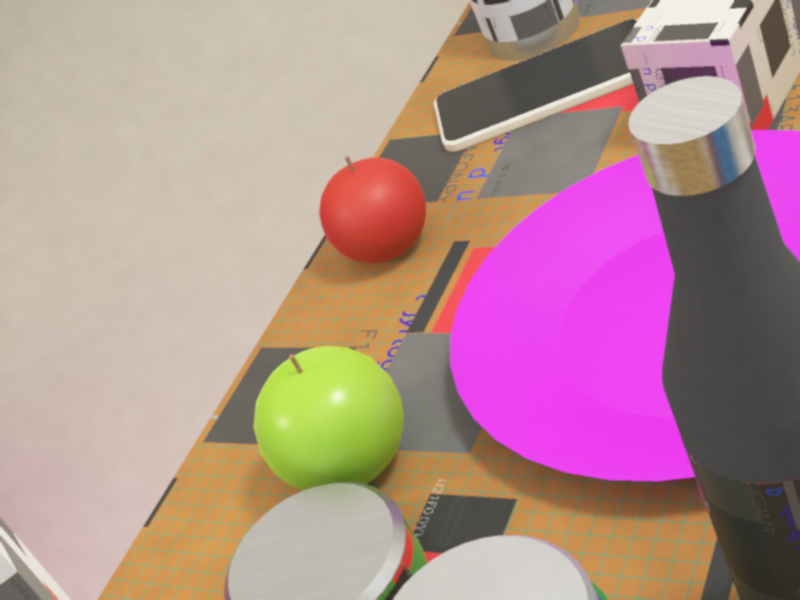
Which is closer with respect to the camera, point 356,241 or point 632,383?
point 632,383

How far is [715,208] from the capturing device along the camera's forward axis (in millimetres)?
345

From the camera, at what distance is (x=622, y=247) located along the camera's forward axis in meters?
0.683

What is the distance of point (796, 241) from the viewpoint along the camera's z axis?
25.04 inches

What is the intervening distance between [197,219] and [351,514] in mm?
2223

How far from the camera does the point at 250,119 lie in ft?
9.834

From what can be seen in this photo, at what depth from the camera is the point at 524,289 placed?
67.5 cm

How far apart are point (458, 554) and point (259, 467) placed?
25.9 cm

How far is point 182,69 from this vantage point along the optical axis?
3370mm

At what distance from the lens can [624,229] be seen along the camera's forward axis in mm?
689

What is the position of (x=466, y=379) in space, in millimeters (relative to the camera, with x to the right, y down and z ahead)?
(32, 38, 626)

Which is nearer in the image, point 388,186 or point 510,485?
point 510,485

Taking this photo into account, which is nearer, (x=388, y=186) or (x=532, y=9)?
(x=388, y=186)

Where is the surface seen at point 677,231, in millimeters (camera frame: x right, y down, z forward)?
(76, -19, 356)

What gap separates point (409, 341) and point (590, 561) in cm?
19.5

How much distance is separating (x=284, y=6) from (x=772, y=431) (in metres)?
3.188

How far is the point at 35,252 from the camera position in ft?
9.521
